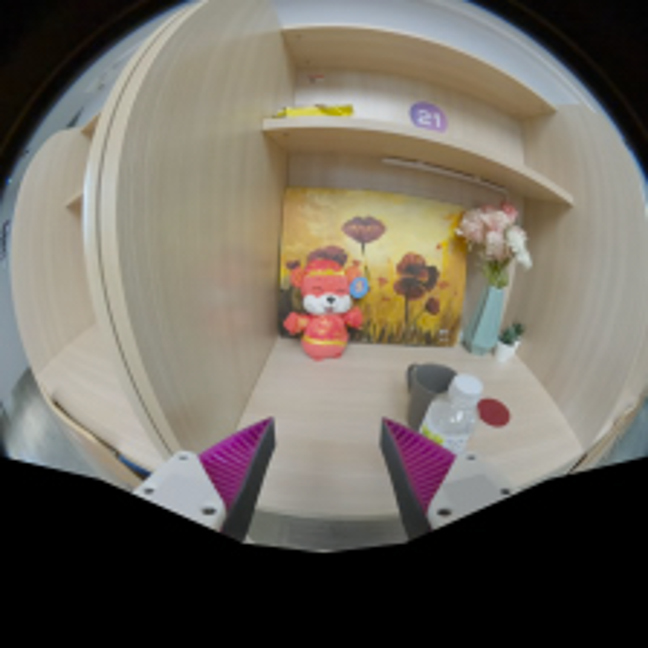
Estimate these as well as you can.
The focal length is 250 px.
Determine whether the glossy yellow picture panel at (397, 256) or the spot at pixel (157, 279) is closer to the camera. The spot at pixel (157, 279), I think.
Determine whether the teal vase at (490, 302) or the pale wood counter at (325, 400) is closer to the camera. The pale wood counter, I think.
Determine whether the spot at pixel (189, 308) or the plush toy at (325, 302) is closer to the camera. The spot at pixel (189, 308), I think.
Determine whether the spot at pixel (267, 423) or the spot at pixel (339, 334) is closer to the camera. The spot at pixel (267, 423), I think.
Determine whether the spot at pixel (365, 224) or the spot at pixel (195, 452) is closer to the camera. The spot at pixel (195, 452), I think.
